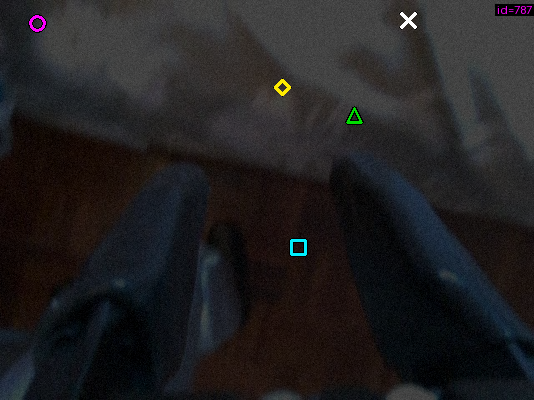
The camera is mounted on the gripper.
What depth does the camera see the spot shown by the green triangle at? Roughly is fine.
29cm
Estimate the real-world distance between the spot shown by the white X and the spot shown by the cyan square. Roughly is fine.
51cm
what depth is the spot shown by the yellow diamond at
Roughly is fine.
29cm
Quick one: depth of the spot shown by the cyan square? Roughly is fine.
70cm
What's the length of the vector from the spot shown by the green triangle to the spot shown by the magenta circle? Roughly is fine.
26cm
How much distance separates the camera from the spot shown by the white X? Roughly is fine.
25cm
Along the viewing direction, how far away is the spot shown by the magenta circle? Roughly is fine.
25cm
